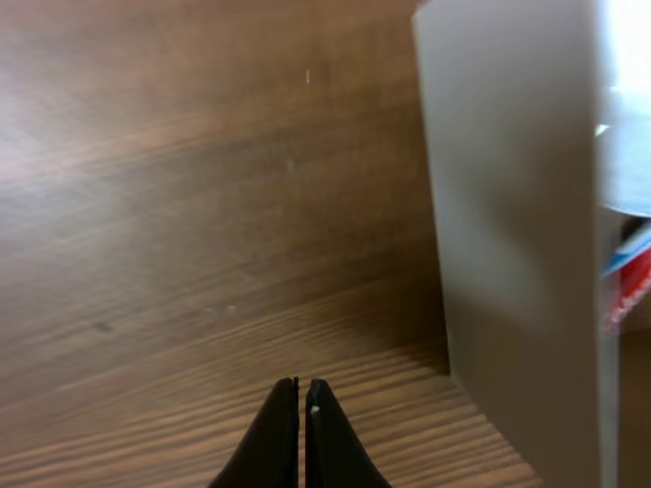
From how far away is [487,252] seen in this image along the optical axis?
0.603 feet

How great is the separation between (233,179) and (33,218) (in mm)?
89

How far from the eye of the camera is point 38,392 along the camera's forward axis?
0.665 feet

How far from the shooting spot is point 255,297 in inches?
8.38

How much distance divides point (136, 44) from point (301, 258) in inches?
4.64

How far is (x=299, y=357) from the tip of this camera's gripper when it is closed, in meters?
0.131

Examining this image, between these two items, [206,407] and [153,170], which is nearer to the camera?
[153,170]

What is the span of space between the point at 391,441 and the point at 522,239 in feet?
0.473

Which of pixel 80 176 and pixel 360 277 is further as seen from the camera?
pixel 360 277

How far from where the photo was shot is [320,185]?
0.679 feet

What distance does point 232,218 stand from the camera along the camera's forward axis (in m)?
0.203

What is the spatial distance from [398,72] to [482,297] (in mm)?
109

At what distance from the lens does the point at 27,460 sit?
0.209m

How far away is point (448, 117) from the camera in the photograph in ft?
0.629

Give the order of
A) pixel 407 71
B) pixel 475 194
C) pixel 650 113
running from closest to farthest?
pixel 650 113 → pixel 475 194 → pixel 407 71

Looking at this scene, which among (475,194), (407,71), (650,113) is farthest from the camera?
(407,71)

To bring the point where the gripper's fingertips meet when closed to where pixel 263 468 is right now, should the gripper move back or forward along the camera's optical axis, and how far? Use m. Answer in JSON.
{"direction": "back", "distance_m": 0.036}

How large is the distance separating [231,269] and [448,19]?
0.143m

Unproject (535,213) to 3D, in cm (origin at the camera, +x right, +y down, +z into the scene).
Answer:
(7.0, -1.0, 15.0)

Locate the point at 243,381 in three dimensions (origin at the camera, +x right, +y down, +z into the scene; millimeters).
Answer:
(-42, 70, 221)

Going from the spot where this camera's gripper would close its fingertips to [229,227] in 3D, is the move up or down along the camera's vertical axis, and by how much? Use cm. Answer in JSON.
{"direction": "up", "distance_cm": 4.2}

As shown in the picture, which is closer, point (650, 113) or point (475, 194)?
point (650, 113)

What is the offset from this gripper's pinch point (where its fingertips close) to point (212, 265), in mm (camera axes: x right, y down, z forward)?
(-48, -24, 111)

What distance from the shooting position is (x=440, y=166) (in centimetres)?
20.9

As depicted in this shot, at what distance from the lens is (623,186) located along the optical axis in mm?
144

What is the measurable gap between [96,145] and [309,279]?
0.113 meters

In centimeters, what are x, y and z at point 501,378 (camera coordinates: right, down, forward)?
(7.9, 6.1, 20.0)
